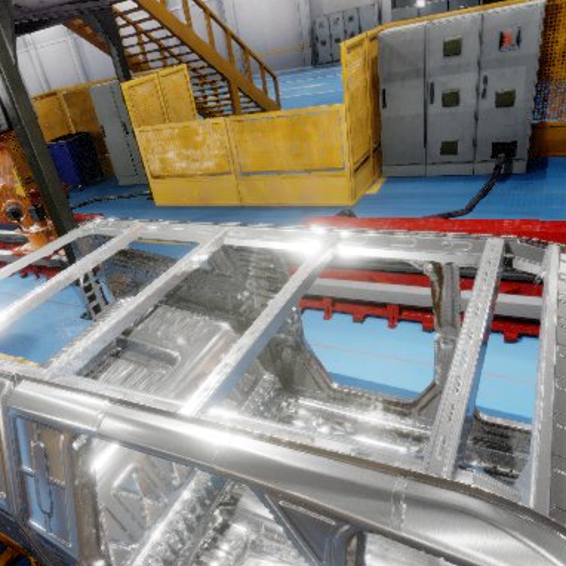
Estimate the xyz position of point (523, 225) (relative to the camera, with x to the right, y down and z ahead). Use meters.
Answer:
(2.22, -0.52, 4.77)

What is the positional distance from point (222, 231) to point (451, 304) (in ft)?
3.89

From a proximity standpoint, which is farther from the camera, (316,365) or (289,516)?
(316,365)

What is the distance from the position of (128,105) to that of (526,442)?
319 inches

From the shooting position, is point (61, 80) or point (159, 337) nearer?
point (159, 337)

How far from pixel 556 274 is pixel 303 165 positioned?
20.2 feet

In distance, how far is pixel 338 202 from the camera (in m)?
7.65

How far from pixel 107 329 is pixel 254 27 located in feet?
88.1

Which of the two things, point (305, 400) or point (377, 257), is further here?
point (305, 400)

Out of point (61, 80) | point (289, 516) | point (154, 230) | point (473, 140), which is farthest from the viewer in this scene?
point (61, 80)

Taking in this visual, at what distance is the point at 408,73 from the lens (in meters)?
7.52

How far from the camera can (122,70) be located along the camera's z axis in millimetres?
8482

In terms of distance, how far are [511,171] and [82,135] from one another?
9113 mm

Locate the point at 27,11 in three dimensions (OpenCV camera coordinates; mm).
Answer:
(-2418, -2557, 4324)

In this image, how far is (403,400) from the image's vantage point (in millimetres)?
2977

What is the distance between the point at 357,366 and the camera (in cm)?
423

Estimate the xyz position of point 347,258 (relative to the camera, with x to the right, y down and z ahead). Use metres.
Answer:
(0.70, -0.26, 5.48)

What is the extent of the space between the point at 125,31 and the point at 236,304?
30.7m

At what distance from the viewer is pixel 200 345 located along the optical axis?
3001mm

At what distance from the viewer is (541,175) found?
7435 millimetres

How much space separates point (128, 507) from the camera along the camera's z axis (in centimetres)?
225

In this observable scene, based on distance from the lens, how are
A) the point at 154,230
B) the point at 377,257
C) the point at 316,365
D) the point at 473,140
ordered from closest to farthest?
the point at 377,257 → the point at 154,230 → the point at 316,365 → the point at 473,140

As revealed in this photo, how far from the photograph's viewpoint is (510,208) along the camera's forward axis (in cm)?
662
